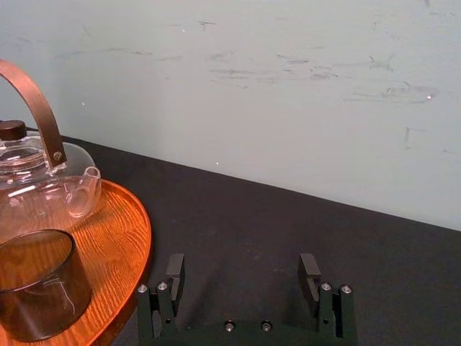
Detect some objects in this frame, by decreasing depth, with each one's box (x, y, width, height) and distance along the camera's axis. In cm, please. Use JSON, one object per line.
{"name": "round wooden tray", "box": [0, 180, 151, 166], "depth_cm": 31.5}
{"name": "glass teapot", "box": [0, 60, 101, 184], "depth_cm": 29.5}
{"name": "brown glass cup", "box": [0, 230, 91, 112], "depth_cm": 20.2}

